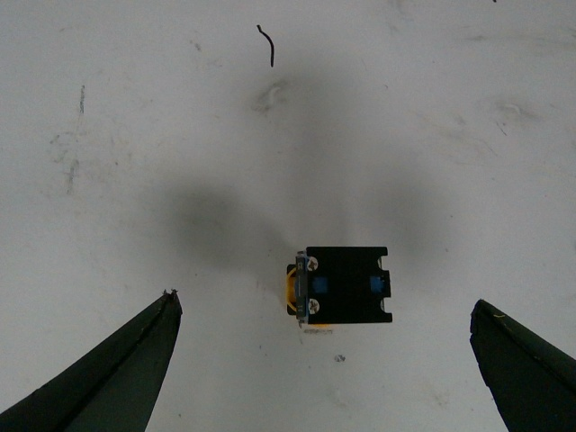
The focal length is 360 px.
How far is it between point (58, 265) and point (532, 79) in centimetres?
34.1

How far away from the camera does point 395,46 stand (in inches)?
10.18

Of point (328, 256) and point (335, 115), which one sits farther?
point (335, 115)

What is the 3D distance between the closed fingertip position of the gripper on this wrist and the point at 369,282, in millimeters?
43

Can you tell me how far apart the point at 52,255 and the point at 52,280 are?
14 millimetres

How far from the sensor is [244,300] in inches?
8.01

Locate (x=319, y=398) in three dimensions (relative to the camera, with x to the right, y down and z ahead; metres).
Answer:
(0.017, 0.097, 0.195)

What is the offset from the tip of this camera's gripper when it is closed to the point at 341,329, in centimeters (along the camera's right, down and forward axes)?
(2.1, 4.1, 10.3)

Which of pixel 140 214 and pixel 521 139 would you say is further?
pixel 521 139

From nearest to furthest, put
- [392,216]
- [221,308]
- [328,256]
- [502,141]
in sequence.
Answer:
[328,256], [221,308], [392,216], [502,141]

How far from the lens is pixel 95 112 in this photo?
224mm

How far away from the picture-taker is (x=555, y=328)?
0.218 metres

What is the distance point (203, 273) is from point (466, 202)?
0.563 feet

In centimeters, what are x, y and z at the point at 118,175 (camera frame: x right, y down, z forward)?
(-10.2, -2.7, 21.5)

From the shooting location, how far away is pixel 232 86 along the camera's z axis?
23.7cm

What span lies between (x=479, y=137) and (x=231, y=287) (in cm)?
19.4

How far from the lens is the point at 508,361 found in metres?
0.084

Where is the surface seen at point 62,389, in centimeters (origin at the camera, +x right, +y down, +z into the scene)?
(-4.1, 3.1, 6.5)

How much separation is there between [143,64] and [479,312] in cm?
24.0

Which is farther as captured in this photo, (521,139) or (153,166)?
(521,139)

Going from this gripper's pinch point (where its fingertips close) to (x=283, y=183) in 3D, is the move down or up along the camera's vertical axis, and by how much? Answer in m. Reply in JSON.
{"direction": "up", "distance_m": 0.045}

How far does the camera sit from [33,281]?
19.6 centimetres

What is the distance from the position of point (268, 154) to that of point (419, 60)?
0.134m

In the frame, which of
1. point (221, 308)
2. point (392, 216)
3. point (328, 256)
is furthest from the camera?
point (392, 216)

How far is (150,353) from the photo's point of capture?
0.083 m

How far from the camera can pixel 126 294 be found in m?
0.199

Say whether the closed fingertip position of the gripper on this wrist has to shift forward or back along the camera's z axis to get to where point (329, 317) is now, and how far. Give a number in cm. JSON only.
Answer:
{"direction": "forward", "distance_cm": 3.2}
